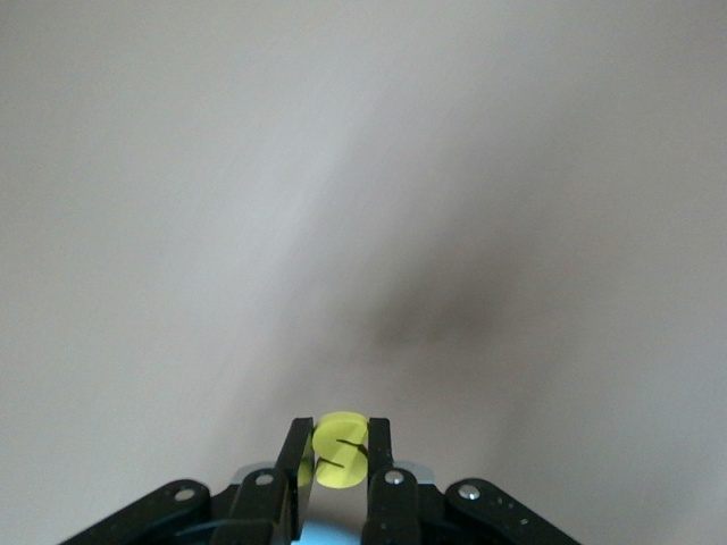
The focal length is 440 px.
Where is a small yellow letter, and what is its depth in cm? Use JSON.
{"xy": [337, 451], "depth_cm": 14.2}
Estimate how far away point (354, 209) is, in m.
0.244
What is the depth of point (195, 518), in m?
0.106
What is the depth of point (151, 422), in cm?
25.7
